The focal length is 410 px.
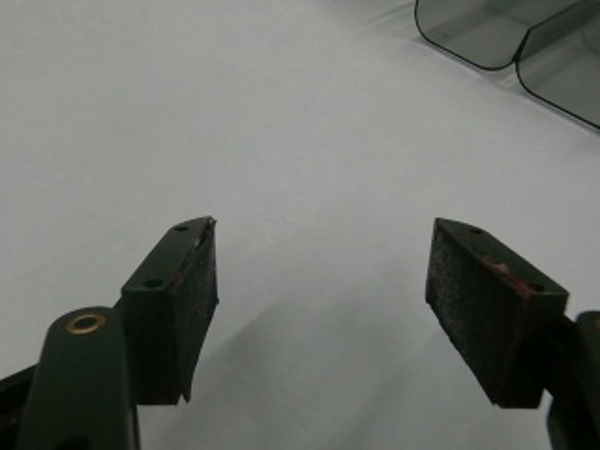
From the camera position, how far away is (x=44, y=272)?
157mm

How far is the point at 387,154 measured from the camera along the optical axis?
0.22 metres

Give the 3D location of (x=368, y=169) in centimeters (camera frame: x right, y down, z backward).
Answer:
(3.5, -2.9, -21.5)

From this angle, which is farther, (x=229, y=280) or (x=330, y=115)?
(x=330, y=115)

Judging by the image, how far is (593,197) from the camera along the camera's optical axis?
211mm

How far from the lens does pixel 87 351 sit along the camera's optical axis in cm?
6.1

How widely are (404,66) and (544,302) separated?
0.24m

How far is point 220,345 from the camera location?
15.0 cm

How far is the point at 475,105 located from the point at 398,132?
0.190 ft

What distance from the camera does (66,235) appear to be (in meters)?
0.17

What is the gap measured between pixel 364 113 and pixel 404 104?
2.7 cm

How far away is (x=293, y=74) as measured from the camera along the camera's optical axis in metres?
0.26

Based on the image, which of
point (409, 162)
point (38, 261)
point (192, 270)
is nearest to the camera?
point (192, 270)

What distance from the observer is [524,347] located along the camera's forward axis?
7.4 centimetres

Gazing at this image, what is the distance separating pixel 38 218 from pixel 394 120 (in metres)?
0.19

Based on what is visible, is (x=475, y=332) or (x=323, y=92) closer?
(x=475, y=332)

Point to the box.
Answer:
(542, 47)

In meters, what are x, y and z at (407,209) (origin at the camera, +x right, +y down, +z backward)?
(0.052, -0.008, -0.200)
